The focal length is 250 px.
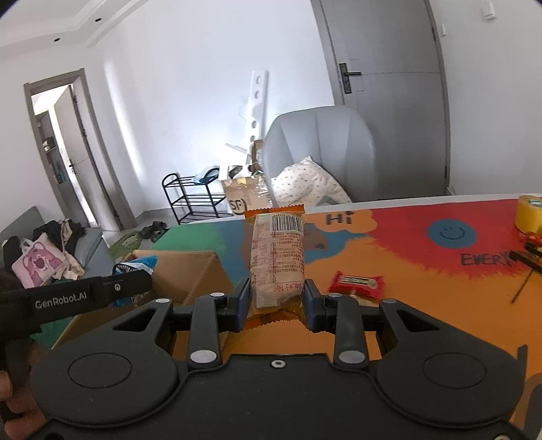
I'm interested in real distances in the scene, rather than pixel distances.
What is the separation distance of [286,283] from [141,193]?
122.76 inches

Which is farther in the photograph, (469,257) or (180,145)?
(180,145)

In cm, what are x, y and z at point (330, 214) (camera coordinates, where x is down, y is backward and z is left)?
(-1.8, -52.2, -10.8)

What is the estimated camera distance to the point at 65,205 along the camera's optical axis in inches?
72.33

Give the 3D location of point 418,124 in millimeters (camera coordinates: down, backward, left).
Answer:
(-752, -1601, -1065)

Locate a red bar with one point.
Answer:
(357, 283)

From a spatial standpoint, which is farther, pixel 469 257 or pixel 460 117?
pixel 460 117

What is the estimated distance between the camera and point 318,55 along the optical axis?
154.2 centimetres

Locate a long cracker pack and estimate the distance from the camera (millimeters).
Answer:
(276, 257), 140 millimeters

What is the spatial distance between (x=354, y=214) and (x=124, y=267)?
43.0cm

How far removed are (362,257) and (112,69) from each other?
3.025 meters

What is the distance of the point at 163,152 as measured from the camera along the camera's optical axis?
2329 mm

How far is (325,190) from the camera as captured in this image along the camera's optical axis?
0.998 meters

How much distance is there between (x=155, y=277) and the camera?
34.5cm

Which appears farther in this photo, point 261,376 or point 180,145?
point 180,145

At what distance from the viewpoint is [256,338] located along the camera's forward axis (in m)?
0.292

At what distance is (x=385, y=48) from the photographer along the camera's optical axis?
4.511 ft

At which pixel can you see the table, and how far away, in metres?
[407,271], 0.329 metres

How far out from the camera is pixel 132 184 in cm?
263.5

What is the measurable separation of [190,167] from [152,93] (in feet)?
2.857
